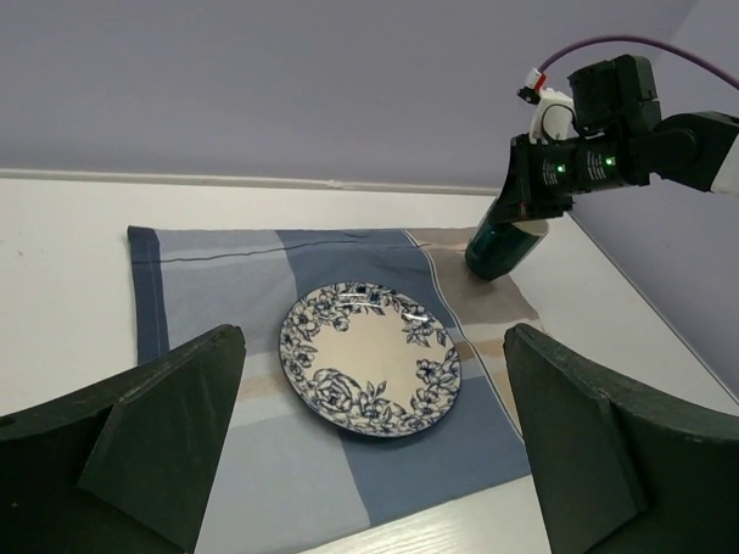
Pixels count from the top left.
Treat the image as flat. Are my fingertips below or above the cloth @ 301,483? The fingertips appear above the cloth @ 301,483 in the image.
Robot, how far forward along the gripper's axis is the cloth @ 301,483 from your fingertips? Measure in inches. 2 inches in the pointing direction.
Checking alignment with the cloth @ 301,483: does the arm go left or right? From what I can see, left.
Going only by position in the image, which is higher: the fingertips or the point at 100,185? In the image, the point at 100,185 appears higher than the fingertips.
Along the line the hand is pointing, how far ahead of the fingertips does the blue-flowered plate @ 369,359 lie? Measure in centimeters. About 19 centimeters.
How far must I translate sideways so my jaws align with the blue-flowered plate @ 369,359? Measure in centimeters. My estimate is 2 centimeters to the left.
